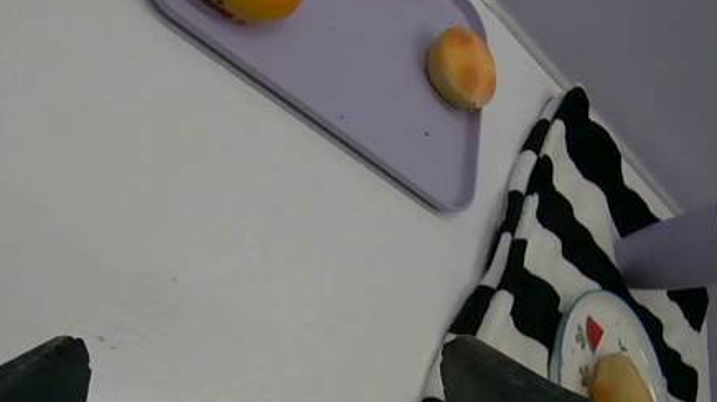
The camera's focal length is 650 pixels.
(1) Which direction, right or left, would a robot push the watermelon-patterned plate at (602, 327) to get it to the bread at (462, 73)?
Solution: Left.
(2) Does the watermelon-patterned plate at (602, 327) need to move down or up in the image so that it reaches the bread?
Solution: Up.
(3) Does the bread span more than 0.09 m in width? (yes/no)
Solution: No.
